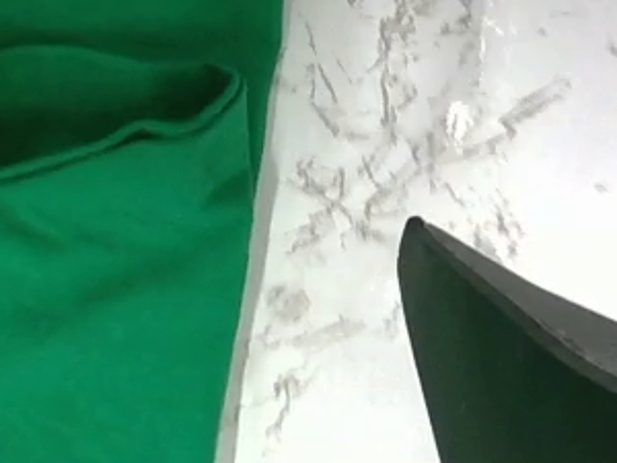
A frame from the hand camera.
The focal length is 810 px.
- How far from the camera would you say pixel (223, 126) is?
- 19.9 cm.
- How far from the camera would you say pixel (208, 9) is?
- 19.5 cm.
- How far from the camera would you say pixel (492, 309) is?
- 11.0 cm.
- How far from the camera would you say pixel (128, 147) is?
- 19.6 cm.
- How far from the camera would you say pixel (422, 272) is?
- 14.1 cm.
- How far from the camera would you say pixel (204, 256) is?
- 22.4 cm.
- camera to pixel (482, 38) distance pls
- 20.3 cm.
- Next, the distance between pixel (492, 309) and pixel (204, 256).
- 12.6 cm.
